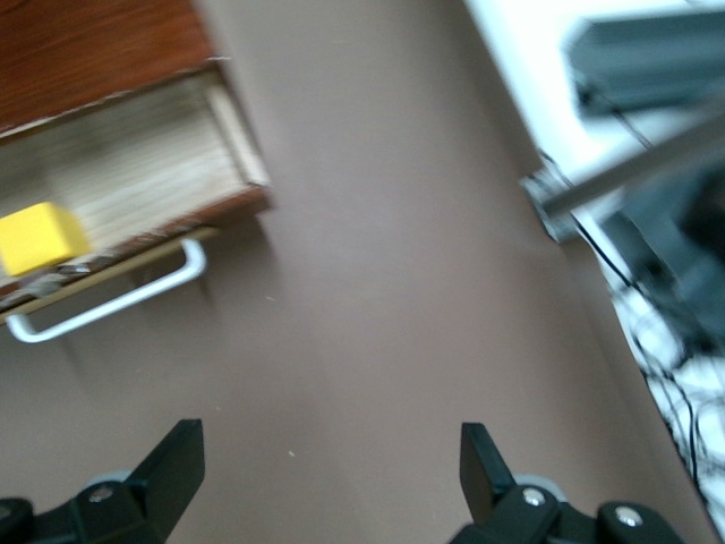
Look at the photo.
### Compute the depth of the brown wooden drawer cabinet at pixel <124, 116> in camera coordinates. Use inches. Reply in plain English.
Its depth is about 16 inches.

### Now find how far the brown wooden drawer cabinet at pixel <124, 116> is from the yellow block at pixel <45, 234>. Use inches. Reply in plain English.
That's roughly 5 inches.

